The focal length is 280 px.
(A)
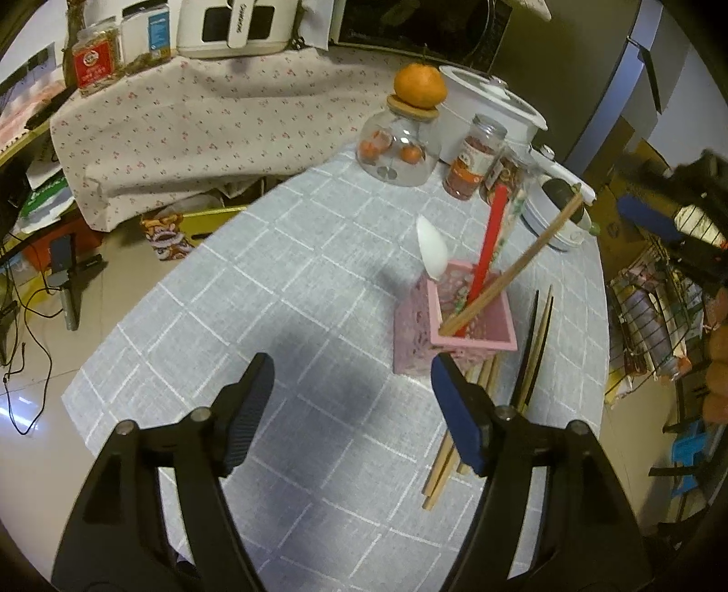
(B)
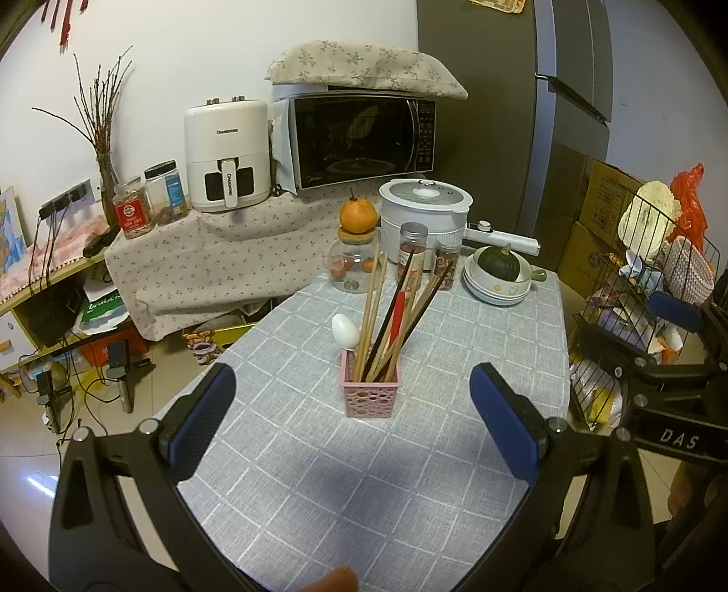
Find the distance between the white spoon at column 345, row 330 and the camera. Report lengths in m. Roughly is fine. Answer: 0.36 metres.
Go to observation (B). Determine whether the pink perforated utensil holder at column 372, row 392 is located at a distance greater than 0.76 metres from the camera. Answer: Nope.
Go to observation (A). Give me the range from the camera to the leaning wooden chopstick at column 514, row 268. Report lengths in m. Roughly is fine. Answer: 0.20 metres.
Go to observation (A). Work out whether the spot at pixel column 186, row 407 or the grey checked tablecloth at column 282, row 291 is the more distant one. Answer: The grey checked tablecloth at column 282, row 291.
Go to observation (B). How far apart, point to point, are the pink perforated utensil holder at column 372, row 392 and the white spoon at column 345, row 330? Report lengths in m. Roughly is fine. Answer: 0.09 metres.
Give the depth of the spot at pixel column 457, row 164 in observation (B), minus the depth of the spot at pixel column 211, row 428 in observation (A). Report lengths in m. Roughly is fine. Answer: 0.85 metres.
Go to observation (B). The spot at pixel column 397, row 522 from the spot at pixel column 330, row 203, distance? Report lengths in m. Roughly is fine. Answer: 0.75 metres.
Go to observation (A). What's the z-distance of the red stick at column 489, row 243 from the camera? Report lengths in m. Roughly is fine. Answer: 0.20 metres.
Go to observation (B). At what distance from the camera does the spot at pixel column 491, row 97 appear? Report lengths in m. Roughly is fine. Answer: 0.67 metres.
